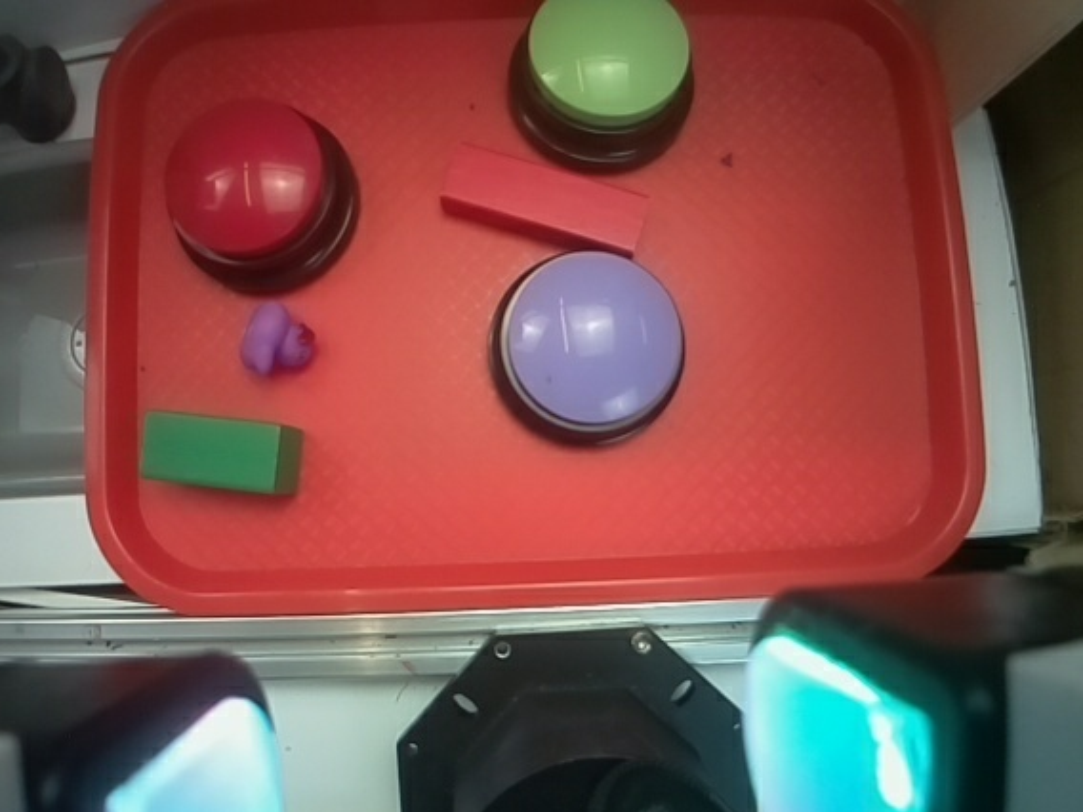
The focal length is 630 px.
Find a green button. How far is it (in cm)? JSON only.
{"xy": [607, 67], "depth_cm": 25.8}
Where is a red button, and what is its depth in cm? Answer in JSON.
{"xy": [256, 180], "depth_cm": 25.5}
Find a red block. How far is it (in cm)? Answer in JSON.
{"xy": [544, 201], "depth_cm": 27.8}
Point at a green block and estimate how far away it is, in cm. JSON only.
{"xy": [222, 452], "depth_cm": 25.8}
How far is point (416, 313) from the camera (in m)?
0.288
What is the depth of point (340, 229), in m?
0.278
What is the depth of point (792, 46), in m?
0.293
